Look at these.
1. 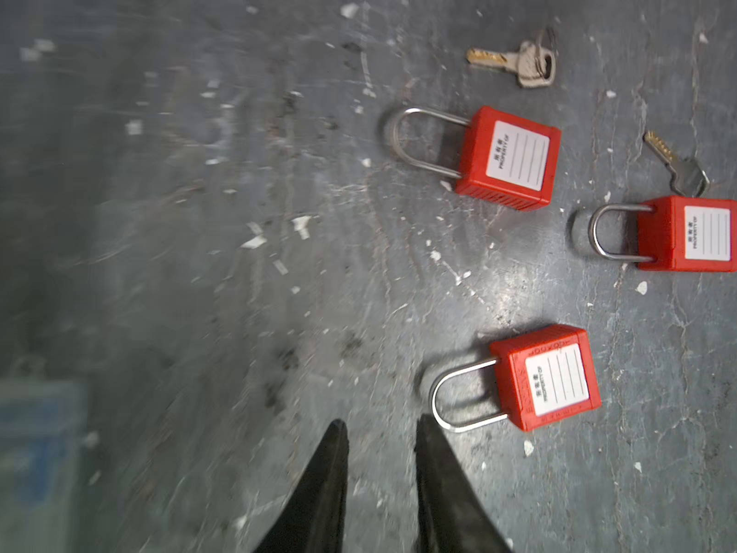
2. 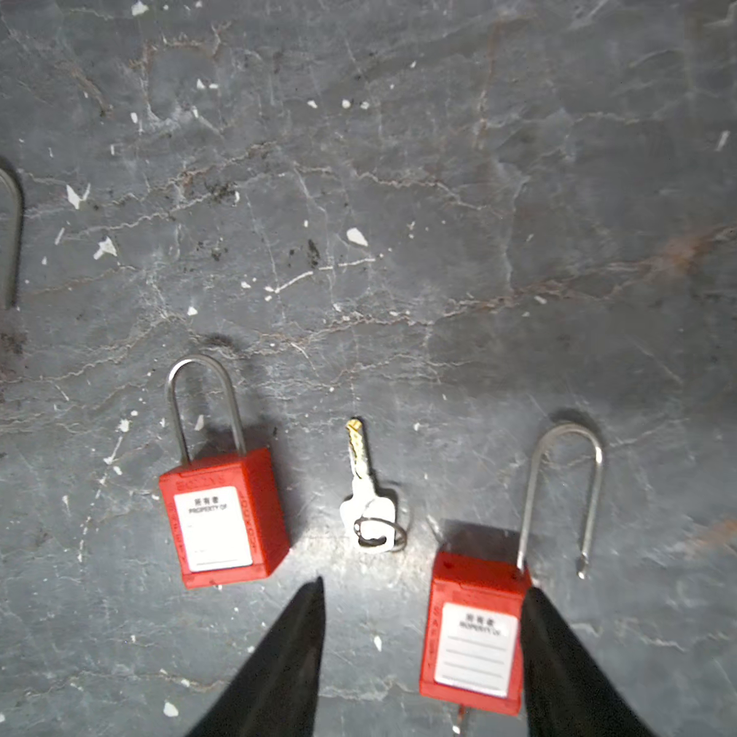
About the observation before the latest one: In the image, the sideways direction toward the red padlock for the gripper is right.
